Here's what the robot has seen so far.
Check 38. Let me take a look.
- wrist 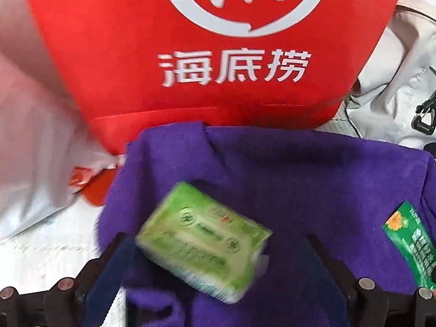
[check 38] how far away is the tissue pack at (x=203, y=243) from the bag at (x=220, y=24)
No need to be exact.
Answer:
Roughly 127 mm.
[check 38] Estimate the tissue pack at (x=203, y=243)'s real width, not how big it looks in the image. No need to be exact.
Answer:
Roughly 57 mm.
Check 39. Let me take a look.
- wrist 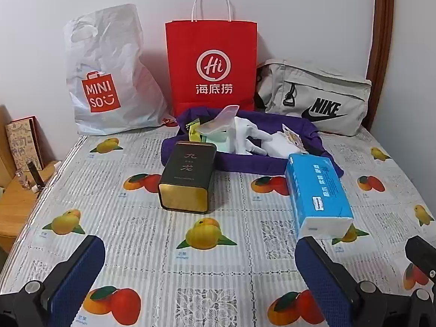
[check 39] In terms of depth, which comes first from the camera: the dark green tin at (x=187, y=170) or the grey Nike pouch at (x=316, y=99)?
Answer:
The dark green tin.
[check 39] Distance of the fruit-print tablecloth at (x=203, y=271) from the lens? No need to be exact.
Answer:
Roughly 298 mm.
